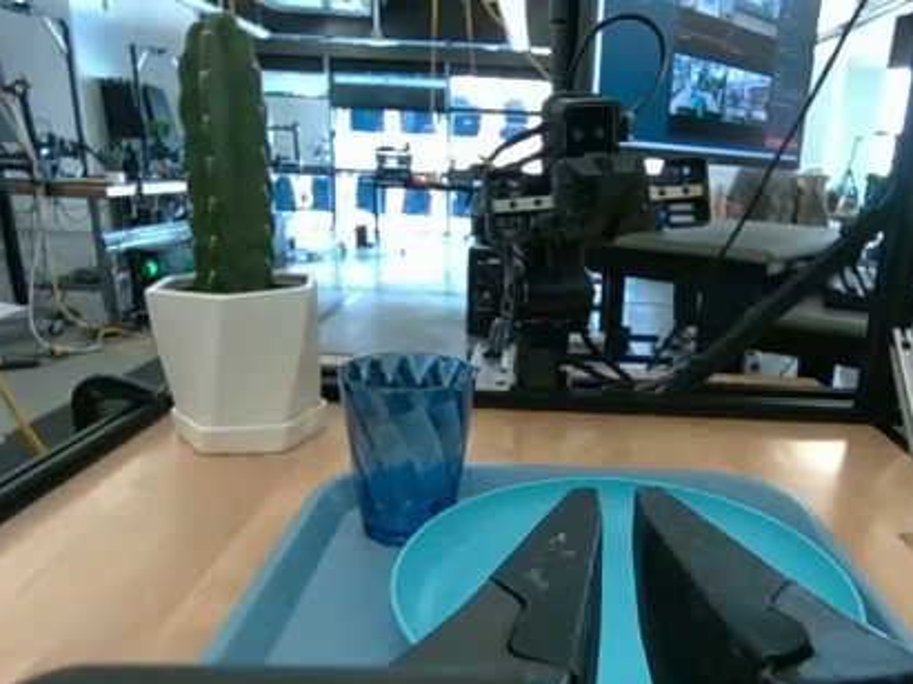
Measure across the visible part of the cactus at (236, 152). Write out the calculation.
Real span: about 5.9 cm
Edge pixels: (187, 155), (265, 151)
Span in pixels = sqrt((265 - 187)^2 + (155 - 151)^2) = 78 px
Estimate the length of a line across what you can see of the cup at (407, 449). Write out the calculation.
Real span: about 7.1 cm
Edge pixels: (352, 449), (465, 449)
Span in pixels = 465 - 352 = 113 px
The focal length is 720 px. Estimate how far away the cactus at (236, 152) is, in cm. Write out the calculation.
Depth = focal length * real span / span in pixels = 720 * 5.9 / 78 = 54.5 cm
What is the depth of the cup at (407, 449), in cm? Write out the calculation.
Depth = focal length * real span / span in pixels = 720 * 7.1 / 113 = 45.2 cm
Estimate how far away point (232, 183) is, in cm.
57.8
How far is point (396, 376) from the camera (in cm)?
47.8
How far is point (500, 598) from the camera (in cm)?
7.1
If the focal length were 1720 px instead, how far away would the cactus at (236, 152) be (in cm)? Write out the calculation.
Depth = focal length * real span / span in pixels = 1720 * 5.9 / 78 = 130.1 cm
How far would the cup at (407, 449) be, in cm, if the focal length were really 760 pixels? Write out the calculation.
Depth = focal length * real span / span in pixels = 760 * 7.1 / 113 = 47.8 cm
